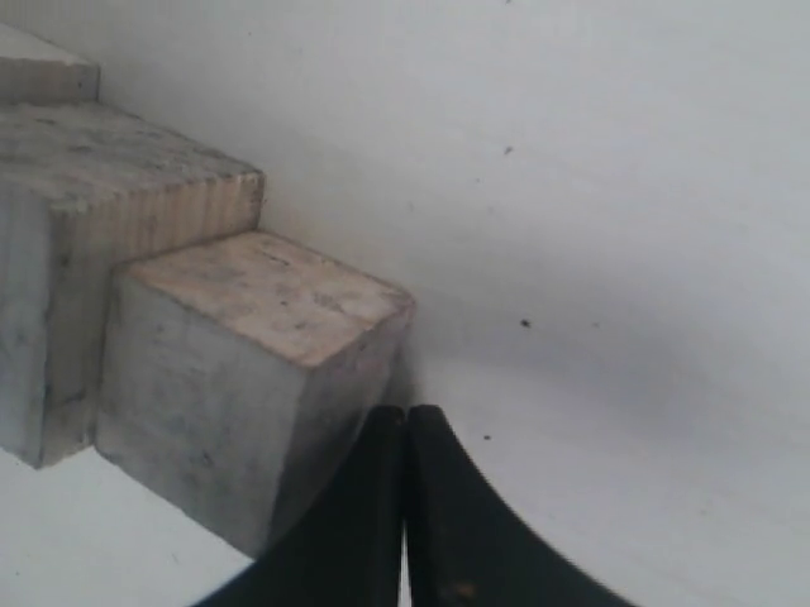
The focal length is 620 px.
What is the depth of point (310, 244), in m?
0.131
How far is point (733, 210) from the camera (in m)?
0.096
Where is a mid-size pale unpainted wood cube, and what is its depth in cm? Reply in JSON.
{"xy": [251, 348], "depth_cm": 9.4}
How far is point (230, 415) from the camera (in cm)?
9.9
